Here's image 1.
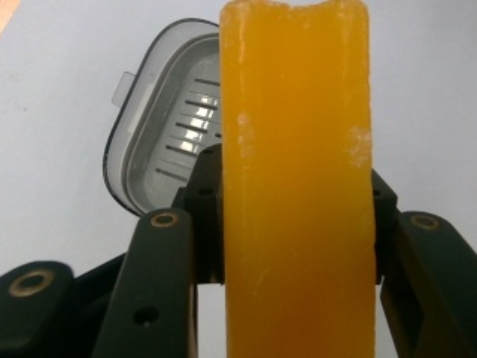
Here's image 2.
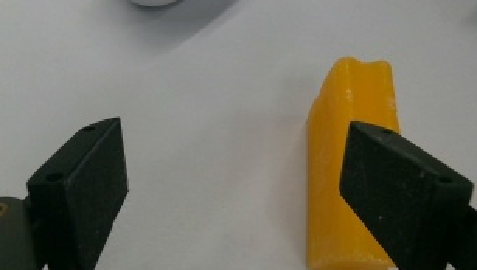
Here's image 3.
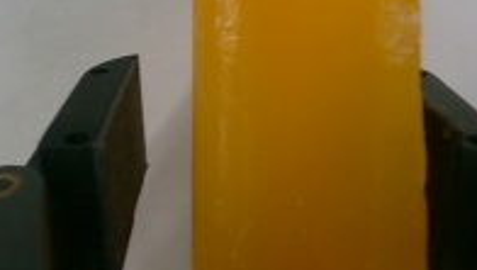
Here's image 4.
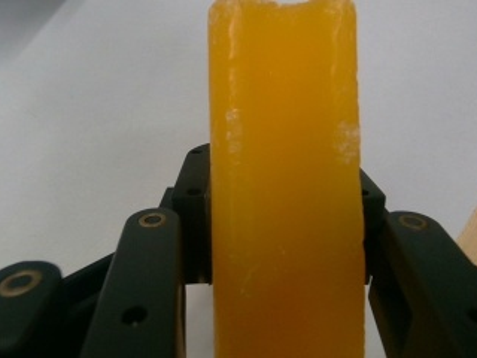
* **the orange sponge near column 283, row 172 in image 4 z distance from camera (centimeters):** 7
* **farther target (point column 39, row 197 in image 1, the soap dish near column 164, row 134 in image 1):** point column 39, row 197 in image 1
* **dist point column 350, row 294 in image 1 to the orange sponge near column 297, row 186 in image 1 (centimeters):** 3
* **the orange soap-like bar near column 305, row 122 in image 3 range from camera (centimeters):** 7
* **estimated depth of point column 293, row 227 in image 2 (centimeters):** 21
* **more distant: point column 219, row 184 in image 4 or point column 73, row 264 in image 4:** point column 73, row 264 in image 4
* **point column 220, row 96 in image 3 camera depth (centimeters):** 7
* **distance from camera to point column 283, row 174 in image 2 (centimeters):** 23
